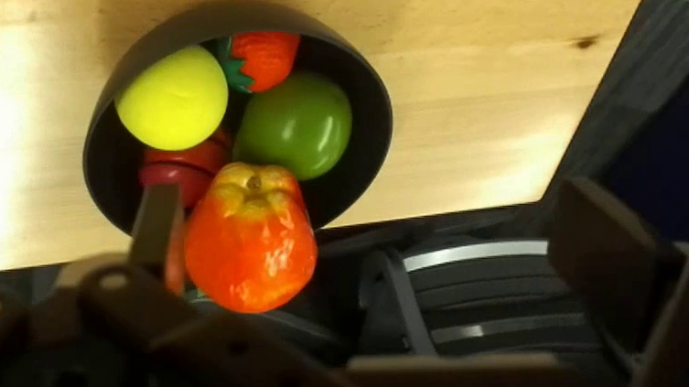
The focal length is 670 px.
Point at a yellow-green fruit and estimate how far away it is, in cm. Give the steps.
Position in the image: (174, 98)
Edges: (133, 134), (223, 71)
Size in pixels = sqrt((223 - 133)**2 + (134 - 71)**2) = 110 px
Physical size ~ 5.7 cm
Distance from the camera = focal length * physical size / size in pixels = 670 * 5.7 / 110 = 34.7 cm
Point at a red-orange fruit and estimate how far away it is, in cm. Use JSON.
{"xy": [250, 251], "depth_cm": 35.1}
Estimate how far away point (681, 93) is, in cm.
184.7
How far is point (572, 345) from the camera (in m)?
1.450
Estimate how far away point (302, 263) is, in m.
0.367
